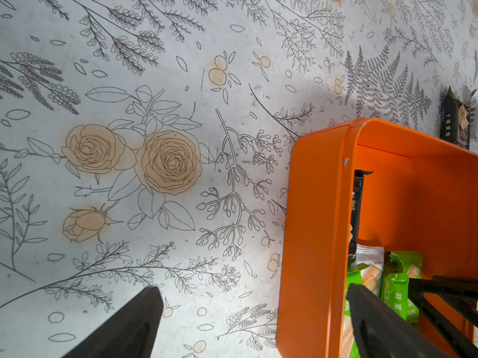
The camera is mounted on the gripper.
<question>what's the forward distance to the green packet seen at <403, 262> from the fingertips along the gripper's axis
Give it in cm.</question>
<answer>8.1 cm or so.</answer>
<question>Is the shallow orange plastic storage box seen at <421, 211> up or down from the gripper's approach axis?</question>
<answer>Move the gripper down.</answer>
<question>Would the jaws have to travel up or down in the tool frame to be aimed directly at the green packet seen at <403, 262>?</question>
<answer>The gripper should go down.</answer>
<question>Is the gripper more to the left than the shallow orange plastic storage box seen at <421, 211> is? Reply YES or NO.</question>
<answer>YES</answer>
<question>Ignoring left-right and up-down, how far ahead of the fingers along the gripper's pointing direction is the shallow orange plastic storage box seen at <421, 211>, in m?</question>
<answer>0.137 m forward.</answer>
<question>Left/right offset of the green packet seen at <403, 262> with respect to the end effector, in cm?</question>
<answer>Approximately 15.2 cm to the right.</answer>
